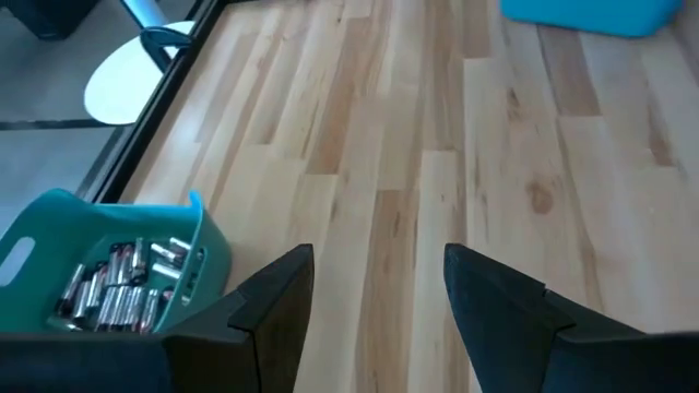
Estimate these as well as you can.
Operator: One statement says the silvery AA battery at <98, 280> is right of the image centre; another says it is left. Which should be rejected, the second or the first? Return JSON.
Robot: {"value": "the first"}
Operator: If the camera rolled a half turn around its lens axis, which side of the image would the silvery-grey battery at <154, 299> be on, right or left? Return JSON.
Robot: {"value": "right"}
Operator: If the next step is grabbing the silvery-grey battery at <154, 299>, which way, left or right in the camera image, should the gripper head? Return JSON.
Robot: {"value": "left"}
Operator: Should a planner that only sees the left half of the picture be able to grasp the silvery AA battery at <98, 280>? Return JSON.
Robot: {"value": "yes"}
